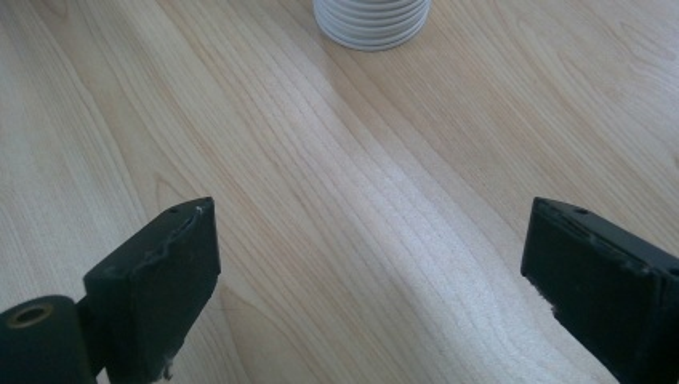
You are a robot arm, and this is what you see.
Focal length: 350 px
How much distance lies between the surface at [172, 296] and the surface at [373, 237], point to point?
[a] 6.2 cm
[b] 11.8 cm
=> b
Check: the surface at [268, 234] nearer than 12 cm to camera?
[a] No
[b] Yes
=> a
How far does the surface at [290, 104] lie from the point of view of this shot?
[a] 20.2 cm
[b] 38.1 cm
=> a
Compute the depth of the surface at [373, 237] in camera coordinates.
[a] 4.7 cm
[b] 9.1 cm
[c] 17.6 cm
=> c
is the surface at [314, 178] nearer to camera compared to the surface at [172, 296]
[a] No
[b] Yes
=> a
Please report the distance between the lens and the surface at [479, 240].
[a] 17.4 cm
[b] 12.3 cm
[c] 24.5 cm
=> a
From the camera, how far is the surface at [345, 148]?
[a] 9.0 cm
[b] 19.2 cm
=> b
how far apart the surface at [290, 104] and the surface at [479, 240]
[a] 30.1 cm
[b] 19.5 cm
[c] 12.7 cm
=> c
